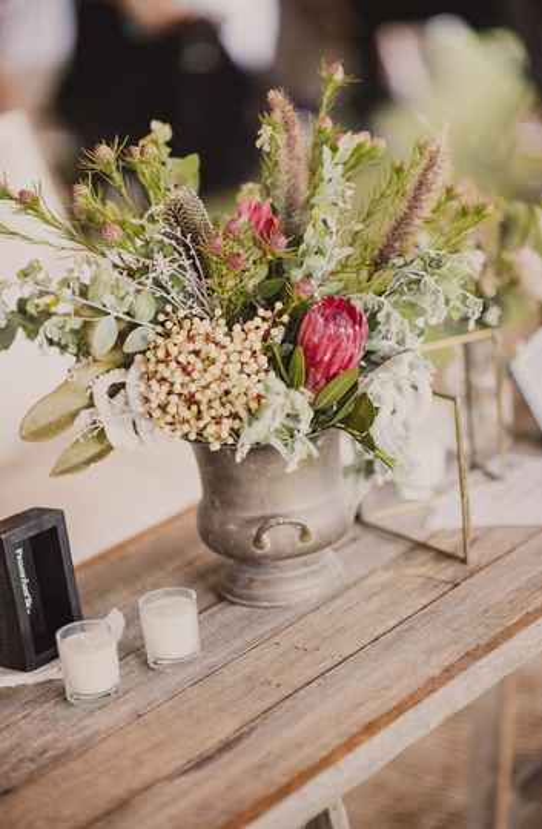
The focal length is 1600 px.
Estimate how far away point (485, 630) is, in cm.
127.6
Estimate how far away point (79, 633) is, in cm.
124.8
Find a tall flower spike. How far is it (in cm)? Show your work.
Location: (289, 163)
Edges: (281, 91), (295, 232)
Size in the image = sqrt((295 - 281)^2 + (232 - 91)^2) = 142 px
True size: about 11.2 cm
Depth = focal length * true size / size in the image = 1600 * 11.2 / 142 = 126.2 cm
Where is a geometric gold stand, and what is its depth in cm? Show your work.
Location: (459, 436)
Edges: (426, 547), (493, 329)
Size in the image = sqrt((493 - 426)^2 + (547 - 329)^2) = 228 px
True size: about 21.2 cm
Depth = focal length * true size / size in the image = 1600 * 21.2 / 228 = 148.8 cm
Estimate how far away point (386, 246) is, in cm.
129.4
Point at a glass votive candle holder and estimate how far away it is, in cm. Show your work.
Location: (89, 660)
Edges: (85, 620), (94, 703)
Size in the image = sqrt((94 - 85)^2 + (703 - 620)^2) = 83 px
True size: about 6.4 cm
Depth = focal length * true size / size in the image = 1600 * 6.4 / 83 = 123.4 cm
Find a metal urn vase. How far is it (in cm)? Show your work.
Location: (275, 521)
Edges: (264, 447), (289, 604)
Size in the image = sqrt((289 - 264)^2 + (604 - 447)^2) = 159 px
True size: about 13.0 cm
Depth = focal length * true size / size in the image = 1600 * 13.0 / 159 = 130.8 cm
